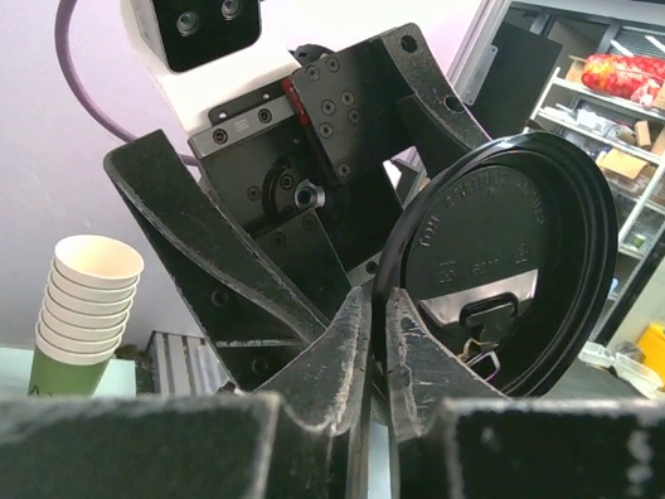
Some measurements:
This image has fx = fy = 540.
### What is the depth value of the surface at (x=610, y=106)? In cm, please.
around 385.9 cm

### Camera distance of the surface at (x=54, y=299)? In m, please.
around 0.598 m

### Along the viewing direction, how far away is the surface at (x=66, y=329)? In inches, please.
around 23.7 in

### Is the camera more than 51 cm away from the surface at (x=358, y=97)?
no

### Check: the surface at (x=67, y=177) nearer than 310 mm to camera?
no

